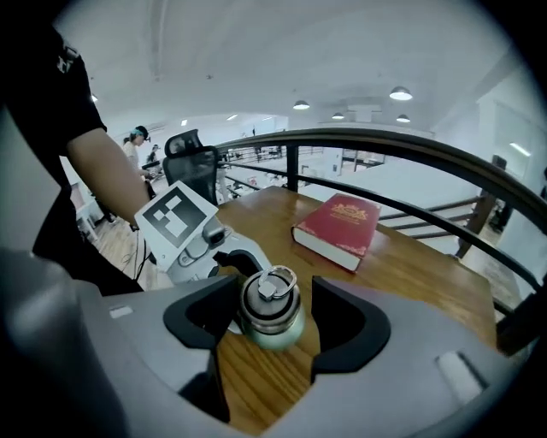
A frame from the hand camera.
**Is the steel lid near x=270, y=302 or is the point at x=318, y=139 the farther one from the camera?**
the point at x=318, y=139

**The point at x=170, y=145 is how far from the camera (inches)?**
29.5in

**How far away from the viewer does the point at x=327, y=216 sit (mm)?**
337mm

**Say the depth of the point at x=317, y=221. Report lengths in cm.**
31.8cm

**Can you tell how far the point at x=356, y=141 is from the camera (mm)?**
365mm

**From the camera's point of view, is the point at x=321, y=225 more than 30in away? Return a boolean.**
false

